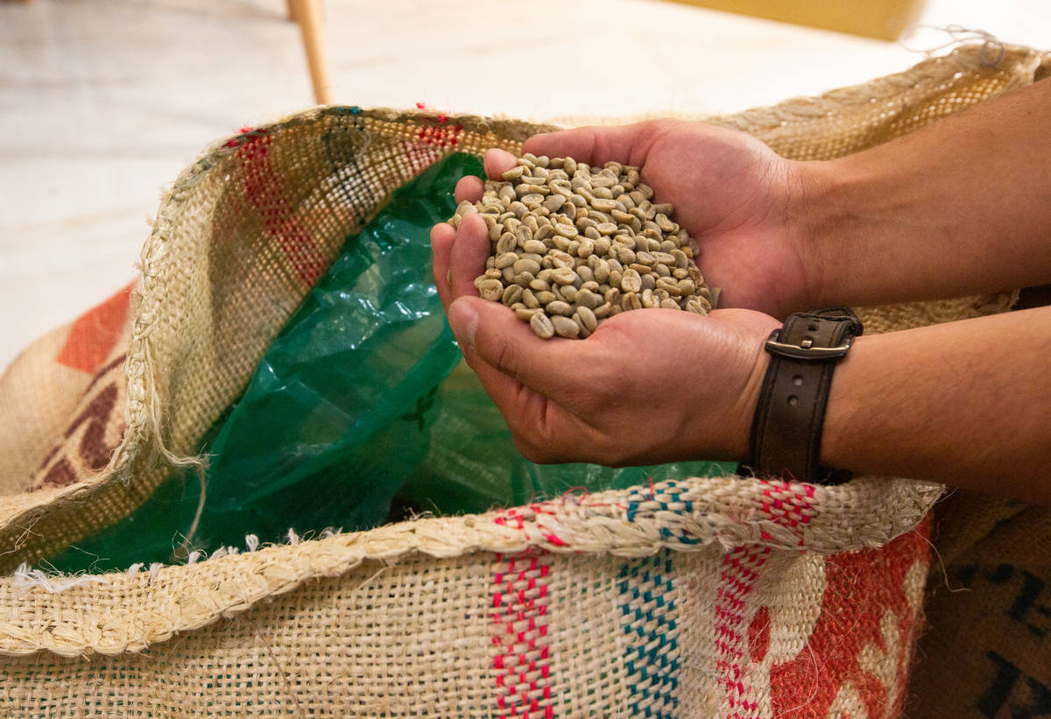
The breadth of the wristwatch is about three centimetres.
The physical length of the coffee bean pile comes to roughly fourteen centimetres.
From where the picture was taken, the coffee bean pile is about fifty-seven centimetres away.
